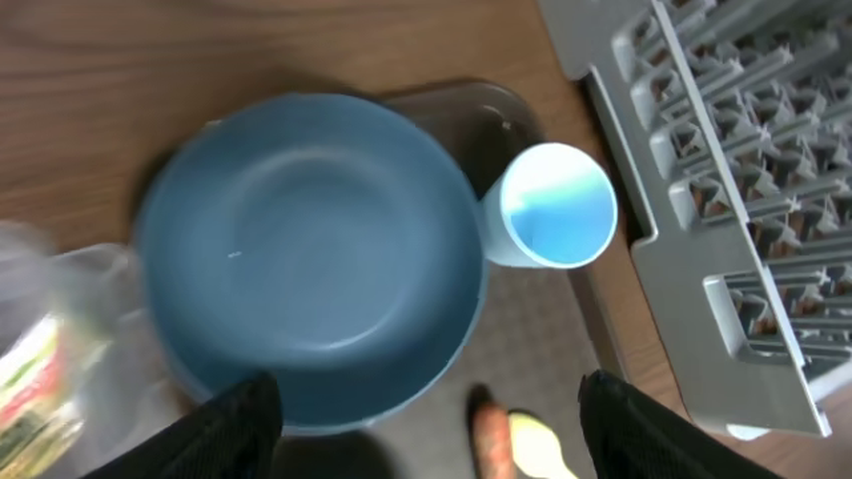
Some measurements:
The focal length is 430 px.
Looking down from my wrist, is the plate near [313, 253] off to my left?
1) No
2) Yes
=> 2
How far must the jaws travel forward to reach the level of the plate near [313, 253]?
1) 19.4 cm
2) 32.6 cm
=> 1
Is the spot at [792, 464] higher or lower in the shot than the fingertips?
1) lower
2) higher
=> 1
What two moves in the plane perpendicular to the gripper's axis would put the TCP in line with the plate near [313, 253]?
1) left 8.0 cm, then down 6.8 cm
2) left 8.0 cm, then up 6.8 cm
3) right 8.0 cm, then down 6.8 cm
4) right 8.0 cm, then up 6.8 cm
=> 1
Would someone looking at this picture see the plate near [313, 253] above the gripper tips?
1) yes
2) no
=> 1
